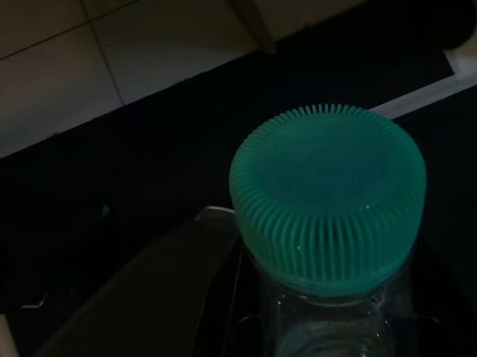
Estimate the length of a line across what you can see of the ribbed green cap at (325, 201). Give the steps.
Real size: about 3.6 cm
Edge pixels: (233, 201), (423, 201)
Size in the image = 423 - 233 = 190 px
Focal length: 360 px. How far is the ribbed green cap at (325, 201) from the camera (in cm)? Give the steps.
Distance = focal length * real size / size in the image = 360 * 3.6 / 190 = 6.8 cm
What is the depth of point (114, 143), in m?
0.62
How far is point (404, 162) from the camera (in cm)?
7.0
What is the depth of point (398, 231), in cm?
6.4
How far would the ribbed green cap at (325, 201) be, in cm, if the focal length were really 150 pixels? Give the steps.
Distance = focal length * real size / size in the image = 150 * 3.6 / 190 = 2.8 cm
